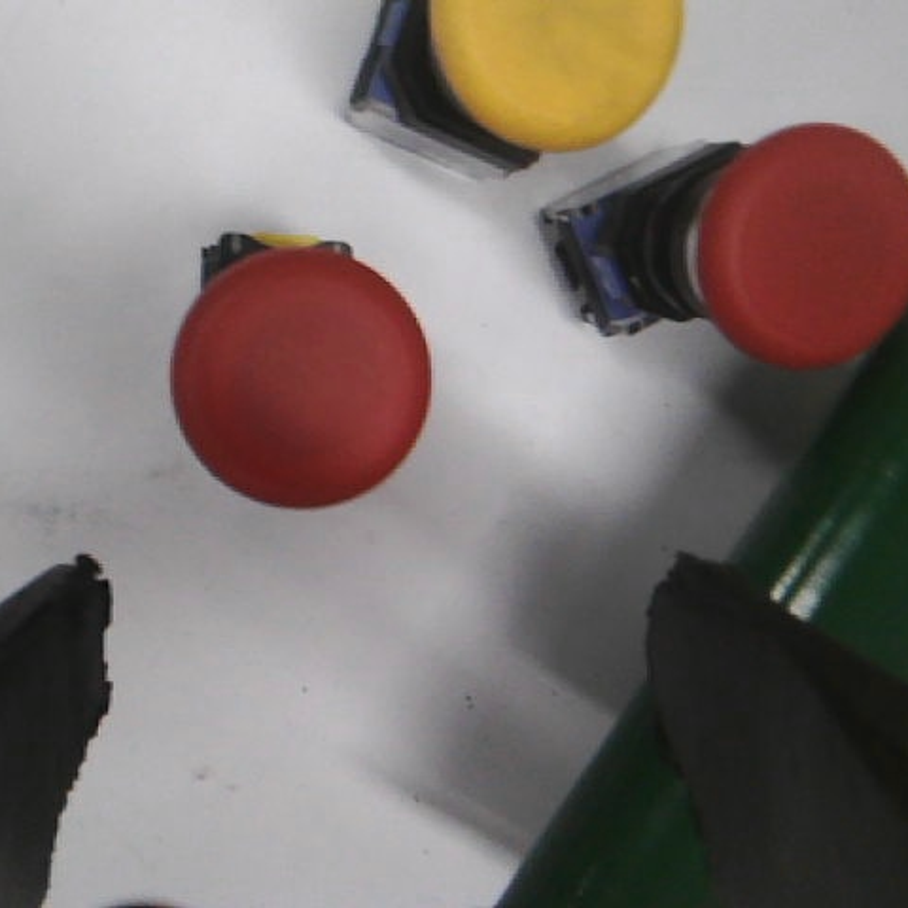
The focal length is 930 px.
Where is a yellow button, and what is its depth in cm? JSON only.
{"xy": [557, 74], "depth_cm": 13.7}
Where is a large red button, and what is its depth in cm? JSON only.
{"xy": [299, 364], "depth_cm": 13.4}
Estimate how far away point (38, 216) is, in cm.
19.5
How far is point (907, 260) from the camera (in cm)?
15.2
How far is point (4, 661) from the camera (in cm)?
8.9
